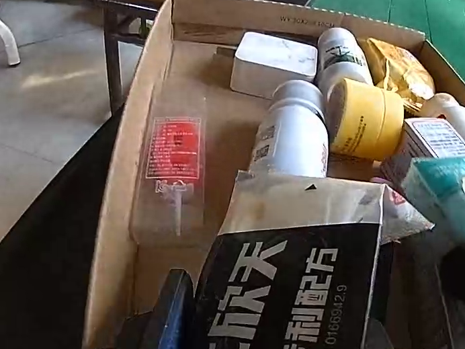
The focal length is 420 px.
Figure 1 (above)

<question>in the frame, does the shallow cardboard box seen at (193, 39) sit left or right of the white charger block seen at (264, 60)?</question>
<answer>left</answer>
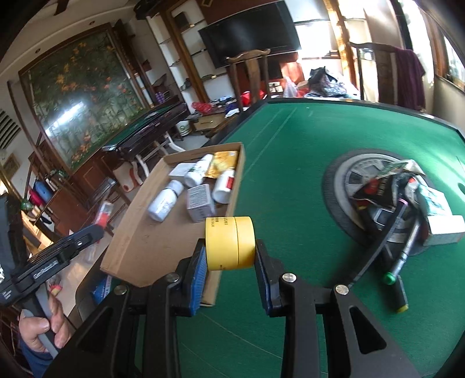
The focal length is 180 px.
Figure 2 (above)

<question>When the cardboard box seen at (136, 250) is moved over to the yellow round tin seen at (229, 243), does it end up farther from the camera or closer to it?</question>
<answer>closer</answer>
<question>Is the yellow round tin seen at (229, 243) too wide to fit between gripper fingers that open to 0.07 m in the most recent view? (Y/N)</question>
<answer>N</answer>
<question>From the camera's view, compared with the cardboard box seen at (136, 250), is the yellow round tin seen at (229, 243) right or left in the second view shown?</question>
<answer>right</answer>
